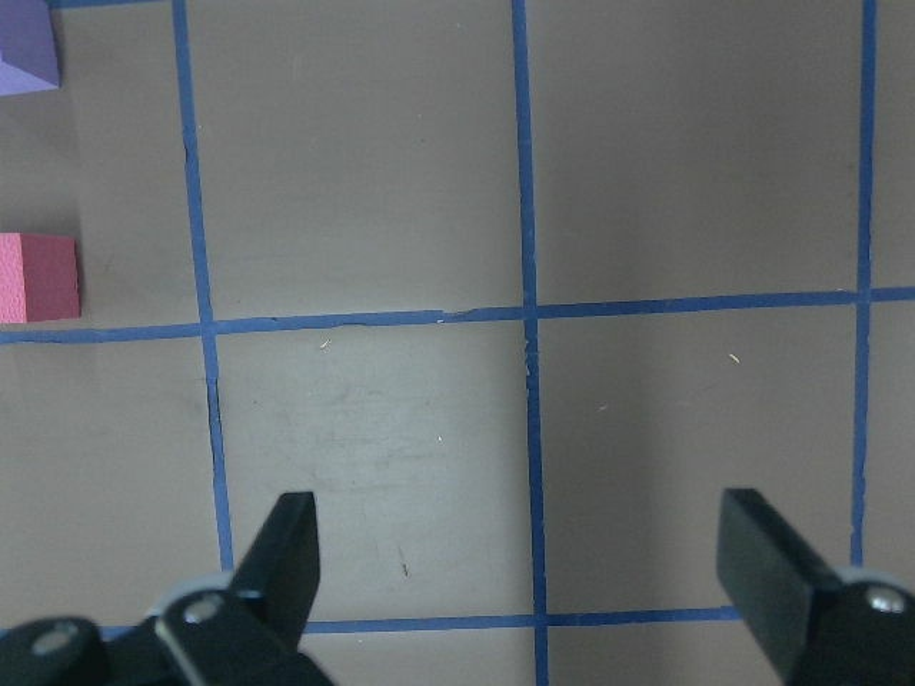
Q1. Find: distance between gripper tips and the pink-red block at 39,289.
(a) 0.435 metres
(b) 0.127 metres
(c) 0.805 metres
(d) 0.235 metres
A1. (a)

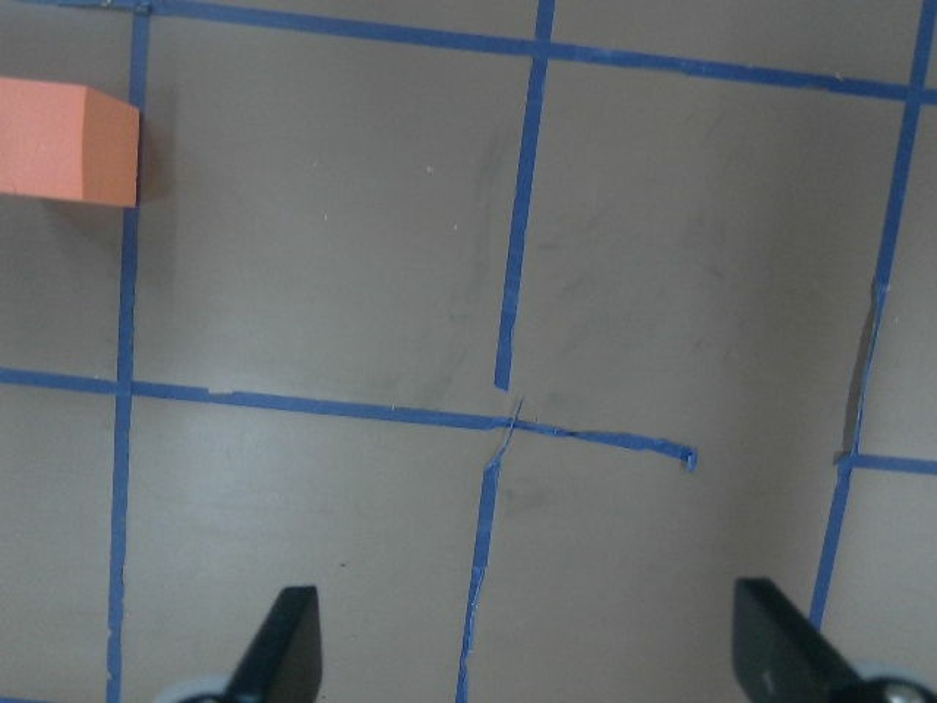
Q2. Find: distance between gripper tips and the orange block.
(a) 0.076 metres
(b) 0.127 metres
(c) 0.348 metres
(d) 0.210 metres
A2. (c)

